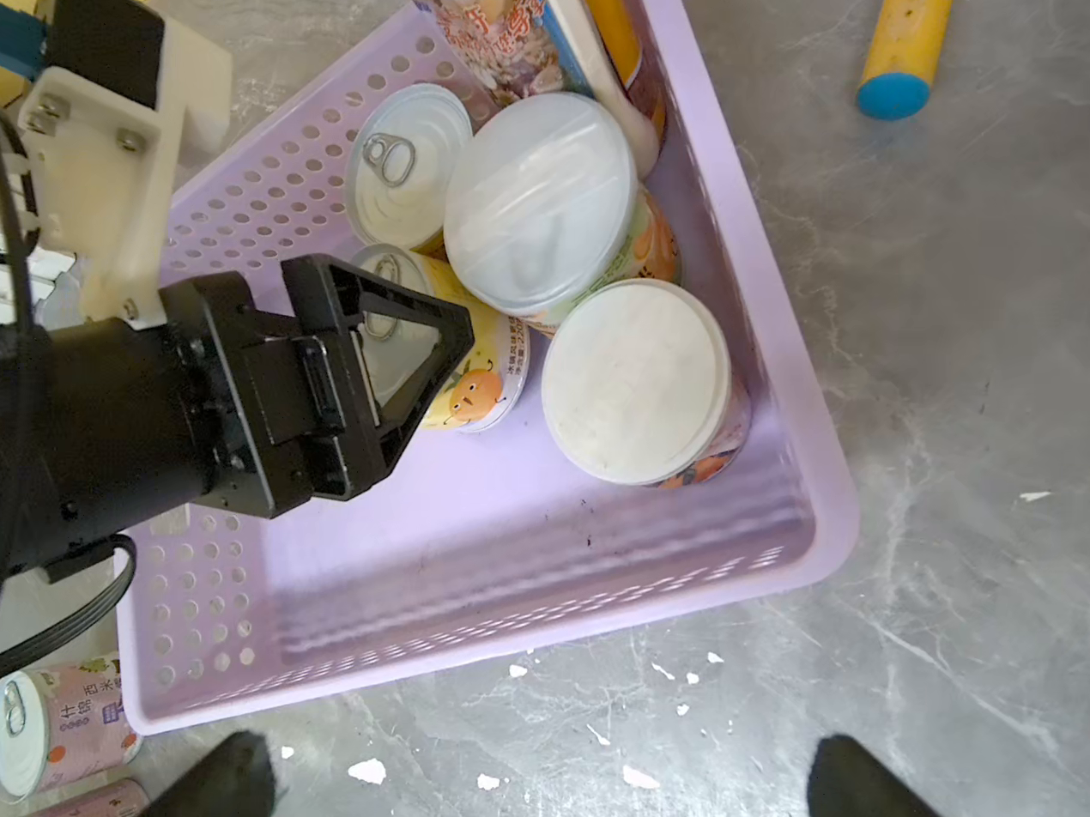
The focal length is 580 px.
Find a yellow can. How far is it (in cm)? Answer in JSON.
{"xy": [479, 391], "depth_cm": 26.6}
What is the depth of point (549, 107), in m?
0.211
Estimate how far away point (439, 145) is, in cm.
26.8
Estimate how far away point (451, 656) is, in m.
0.211
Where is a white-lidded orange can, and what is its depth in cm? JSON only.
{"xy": [541, 200], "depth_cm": 21.0}
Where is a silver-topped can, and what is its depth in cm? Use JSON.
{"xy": [405, 164], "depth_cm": 27.7}
